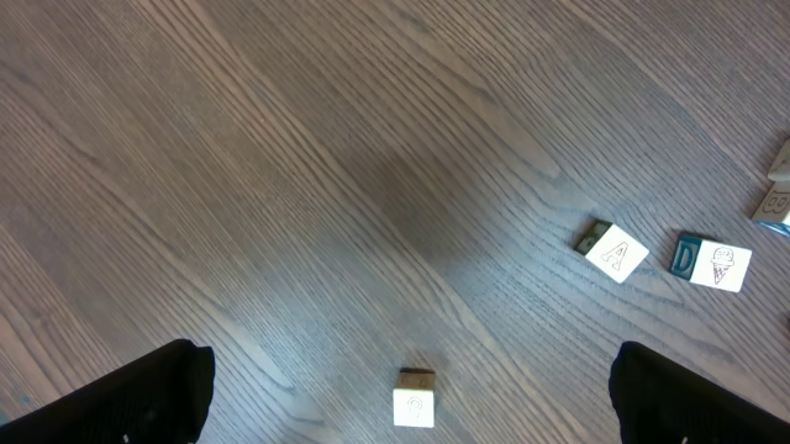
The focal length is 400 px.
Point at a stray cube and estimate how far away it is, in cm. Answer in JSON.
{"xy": [610, 248], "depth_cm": 27.1}
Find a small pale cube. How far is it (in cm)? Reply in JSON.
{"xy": [412, 394], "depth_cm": 30.2}
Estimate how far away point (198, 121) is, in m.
0.343
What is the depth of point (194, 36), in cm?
33.7
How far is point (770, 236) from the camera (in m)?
0.283
